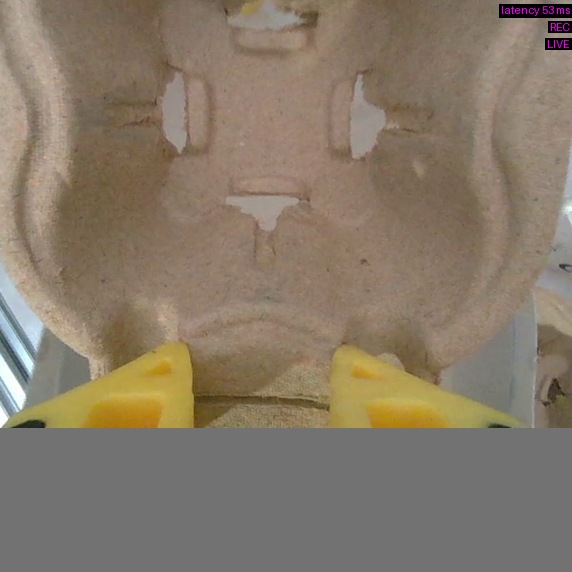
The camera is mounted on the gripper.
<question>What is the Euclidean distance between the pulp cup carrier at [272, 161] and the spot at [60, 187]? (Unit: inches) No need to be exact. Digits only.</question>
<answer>2</answer>
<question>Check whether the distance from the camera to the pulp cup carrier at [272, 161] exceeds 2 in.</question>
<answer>yes</answer>
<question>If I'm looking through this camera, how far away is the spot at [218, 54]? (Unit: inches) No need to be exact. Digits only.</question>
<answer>4</answer>
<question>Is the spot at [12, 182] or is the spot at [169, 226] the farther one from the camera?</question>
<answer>spot at [169, 226]</answer>
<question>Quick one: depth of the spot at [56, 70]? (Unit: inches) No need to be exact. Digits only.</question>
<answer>3</answer>
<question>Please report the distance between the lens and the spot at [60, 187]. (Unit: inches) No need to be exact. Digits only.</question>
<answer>3</answer>
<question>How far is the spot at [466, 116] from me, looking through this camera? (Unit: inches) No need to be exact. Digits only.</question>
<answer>3</answer>
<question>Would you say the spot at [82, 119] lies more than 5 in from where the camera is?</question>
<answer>no</answer>
